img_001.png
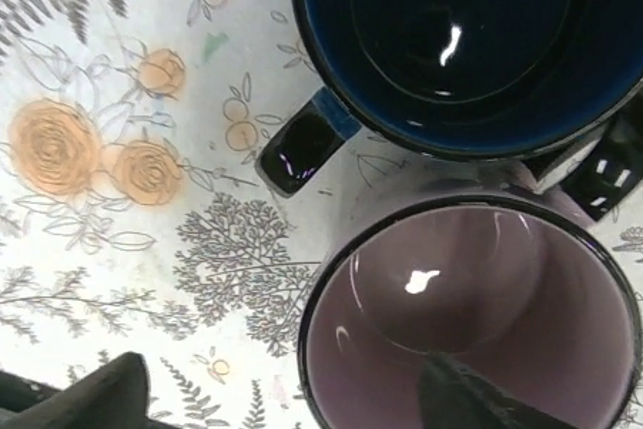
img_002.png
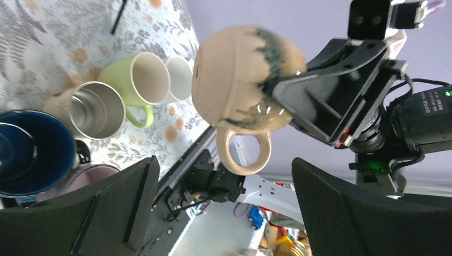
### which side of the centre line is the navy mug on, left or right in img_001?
Right.

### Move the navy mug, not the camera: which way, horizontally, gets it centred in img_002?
Right.

